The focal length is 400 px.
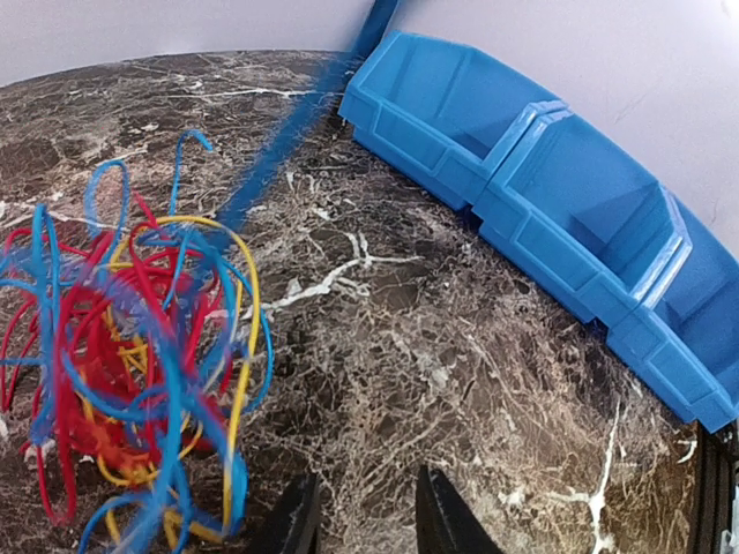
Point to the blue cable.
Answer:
(289, 150)

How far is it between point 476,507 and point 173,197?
0.250 meters

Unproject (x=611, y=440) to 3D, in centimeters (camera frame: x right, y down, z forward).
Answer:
(17.6, 11.3, 22.4)

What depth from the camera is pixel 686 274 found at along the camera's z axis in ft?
1.247

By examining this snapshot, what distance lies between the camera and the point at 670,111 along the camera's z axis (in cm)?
41.6

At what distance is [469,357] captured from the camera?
0.761ft

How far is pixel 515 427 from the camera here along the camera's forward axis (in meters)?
0.206

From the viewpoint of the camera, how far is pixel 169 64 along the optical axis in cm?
37.0

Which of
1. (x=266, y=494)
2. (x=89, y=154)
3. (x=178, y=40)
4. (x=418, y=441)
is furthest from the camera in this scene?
(x=178, y=40)

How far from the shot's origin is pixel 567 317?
11.81 inches

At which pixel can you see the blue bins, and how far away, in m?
(543,173), 0.452 m

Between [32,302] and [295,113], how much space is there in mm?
299

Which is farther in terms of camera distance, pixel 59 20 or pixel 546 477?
pixel 59 20

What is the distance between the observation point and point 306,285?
225mm

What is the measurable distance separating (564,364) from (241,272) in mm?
229

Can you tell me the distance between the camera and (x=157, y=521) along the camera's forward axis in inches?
4.60

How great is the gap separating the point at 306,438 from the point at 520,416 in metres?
0.129

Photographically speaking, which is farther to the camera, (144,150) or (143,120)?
(143,120)

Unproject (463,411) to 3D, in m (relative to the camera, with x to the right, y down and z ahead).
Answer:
(0.056, 0.072, 0.203)
